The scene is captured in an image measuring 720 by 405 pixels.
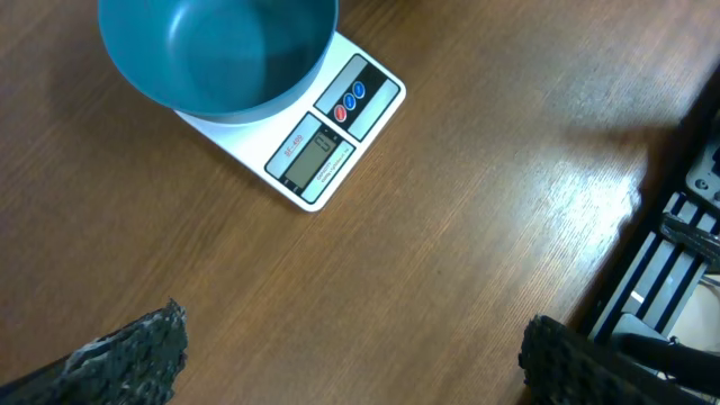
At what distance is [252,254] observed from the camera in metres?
0.335

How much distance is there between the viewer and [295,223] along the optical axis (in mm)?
341

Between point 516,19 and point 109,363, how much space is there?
0.441m

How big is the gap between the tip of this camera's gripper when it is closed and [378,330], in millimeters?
250

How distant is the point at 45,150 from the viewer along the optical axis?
1.116 feet

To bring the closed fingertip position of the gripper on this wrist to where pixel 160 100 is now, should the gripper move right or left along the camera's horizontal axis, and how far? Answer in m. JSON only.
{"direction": "left", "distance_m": 0.136}

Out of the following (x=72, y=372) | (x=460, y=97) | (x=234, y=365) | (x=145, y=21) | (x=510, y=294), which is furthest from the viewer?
(x=460, y=97)

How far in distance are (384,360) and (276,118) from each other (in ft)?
0.784

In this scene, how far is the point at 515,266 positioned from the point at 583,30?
262mm

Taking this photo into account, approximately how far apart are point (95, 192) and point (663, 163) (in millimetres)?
557

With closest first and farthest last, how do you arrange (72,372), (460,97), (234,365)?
(72,372)
(234,365)
(460,97)

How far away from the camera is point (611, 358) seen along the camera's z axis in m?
0.070

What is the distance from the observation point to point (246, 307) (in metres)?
0.328

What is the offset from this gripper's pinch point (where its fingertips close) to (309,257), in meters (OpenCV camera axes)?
(-0.046, 0.016, 0.242)

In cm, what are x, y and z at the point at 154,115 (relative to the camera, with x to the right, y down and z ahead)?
(-19.9, -8.5, 35.0)

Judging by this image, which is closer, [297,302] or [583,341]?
[583,341]

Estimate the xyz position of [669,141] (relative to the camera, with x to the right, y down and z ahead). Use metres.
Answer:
(0.318, -0.064, 0.372)

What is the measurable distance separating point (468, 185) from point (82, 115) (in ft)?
1.238

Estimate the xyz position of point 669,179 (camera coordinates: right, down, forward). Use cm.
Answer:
(31.1, -2.4, 36.3)

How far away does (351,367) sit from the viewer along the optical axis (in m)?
0.325

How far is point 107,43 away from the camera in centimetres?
24.7

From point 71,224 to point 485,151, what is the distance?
0.396 metres

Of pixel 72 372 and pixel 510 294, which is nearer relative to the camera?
pixel 72 372

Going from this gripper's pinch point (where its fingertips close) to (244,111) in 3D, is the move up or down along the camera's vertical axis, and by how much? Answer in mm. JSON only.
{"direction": "up", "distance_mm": 96}

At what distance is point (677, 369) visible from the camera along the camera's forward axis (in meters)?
0.266

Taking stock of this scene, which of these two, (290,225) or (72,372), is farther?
(290,225)

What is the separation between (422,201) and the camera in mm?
350
